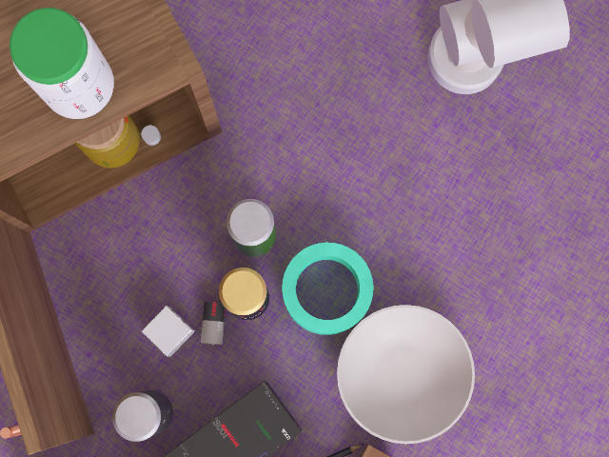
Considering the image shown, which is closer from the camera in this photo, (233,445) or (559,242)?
(233,445)

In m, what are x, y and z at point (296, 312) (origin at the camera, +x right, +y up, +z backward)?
(-0.010, -0.099, -1.349)

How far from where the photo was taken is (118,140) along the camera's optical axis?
1296 mm

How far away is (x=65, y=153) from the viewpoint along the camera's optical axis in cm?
140.2

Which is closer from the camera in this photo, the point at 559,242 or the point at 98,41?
the point at 98,41

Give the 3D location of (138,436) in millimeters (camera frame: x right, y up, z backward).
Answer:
(-180, -226, -1245)

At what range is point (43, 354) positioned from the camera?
4.068 feet

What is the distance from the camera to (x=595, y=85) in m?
1.43

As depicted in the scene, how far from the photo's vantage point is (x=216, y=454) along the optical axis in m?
1.30

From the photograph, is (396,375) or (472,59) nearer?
(472,59)

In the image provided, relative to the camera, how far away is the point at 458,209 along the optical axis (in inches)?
55.64

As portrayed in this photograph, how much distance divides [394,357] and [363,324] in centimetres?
6.8

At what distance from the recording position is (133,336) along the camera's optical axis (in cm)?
139.2

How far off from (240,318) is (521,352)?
34.5cm

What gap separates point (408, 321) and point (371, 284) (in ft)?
0.22

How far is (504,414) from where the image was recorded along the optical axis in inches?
54.46

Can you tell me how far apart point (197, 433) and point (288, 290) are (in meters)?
0.20
